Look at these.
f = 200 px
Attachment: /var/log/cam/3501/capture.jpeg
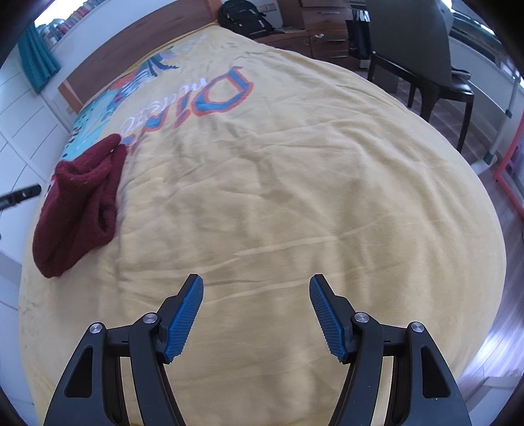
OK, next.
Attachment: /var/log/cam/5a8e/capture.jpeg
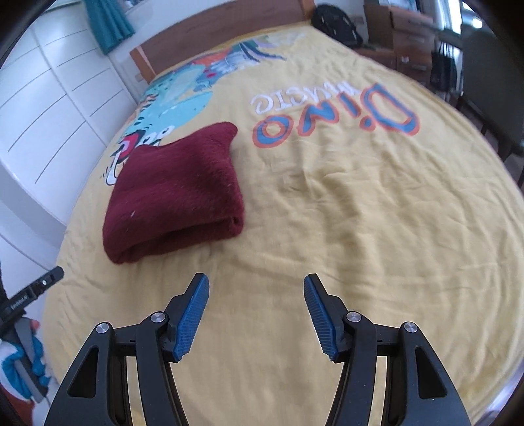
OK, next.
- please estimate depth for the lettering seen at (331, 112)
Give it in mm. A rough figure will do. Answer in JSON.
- {"value_mm": 338}
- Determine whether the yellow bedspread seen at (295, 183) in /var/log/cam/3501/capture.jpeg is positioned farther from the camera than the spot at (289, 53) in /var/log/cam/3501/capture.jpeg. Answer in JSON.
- {"value": false}
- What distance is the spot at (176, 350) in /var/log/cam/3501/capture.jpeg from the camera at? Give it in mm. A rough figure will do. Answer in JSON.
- {"value_mm": 68}
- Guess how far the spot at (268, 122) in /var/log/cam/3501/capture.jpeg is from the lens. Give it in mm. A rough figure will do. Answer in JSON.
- {"value_mm": 246}
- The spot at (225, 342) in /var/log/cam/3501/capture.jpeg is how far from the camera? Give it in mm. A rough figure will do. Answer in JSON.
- {"value_mm": 145}
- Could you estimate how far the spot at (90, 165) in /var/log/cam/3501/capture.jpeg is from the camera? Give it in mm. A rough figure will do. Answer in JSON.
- {"value_mm": 254}
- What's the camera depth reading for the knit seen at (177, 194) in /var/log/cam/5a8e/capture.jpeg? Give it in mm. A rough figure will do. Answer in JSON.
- {"value_mm": 231}
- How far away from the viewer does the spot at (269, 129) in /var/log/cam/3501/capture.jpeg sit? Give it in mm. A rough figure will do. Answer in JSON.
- {"value_mm": 238}
